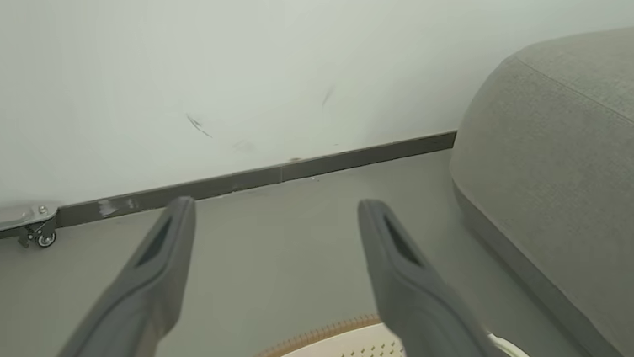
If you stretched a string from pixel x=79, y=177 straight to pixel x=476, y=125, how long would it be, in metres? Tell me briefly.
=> Around 0.738 m, point to point.
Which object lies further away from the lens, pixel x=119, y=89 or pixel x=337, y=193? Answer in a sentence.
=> I think pixel x=337, y=193.
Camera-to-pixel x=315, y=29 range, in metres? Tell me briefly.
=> Roughly 0.770 m.
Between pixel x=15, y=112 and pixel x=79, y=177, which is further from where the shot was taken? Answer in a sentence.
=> Pixel x=79, y=177 is the more distant one.
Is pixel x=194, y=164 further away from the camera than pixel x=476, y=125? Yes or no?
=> yes
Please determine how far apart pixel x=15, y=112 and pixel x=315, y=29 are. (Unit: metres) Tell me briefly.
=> About 0.555 m, straight-line.
